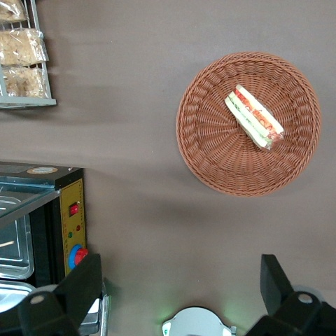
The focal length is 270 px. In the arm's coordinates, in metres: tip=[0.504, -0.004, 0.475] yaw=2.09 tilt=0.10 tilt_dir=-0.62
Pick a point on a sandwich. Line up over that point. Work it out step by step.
Sandwich: pixel (254, 116)
Going straight down, the gripper lands at: (214, 152)
Offset right in the image ≈ 0.078 m
Offset up in the image ≈ 0.081 m
Image right, in the arm's axes = (cos(yaw), sin(yaw)) = (cos(2.09), sin(2.09)) = (-0.496, 0.868)
Image up, in the arm's axes = (-sin(yaw), cos(yaw)) = (-0.868, -0.496)
Move = offset right * image right + offset up * image up = 0.078 * (-0.496, 0.868) + 0.081 * (-0.868, -0.496) = (-0.109, 0.028) m
New position = tip + move = (0.504, -0.004) + (-0.109, 0.028) = (0.395, 0.024) m
Length of the move = sqrt((-0.109)^2 + 0.028^2) = 0.113 m
Lined up already (within 0.02 m)? 0.113 >= 0.02, so no
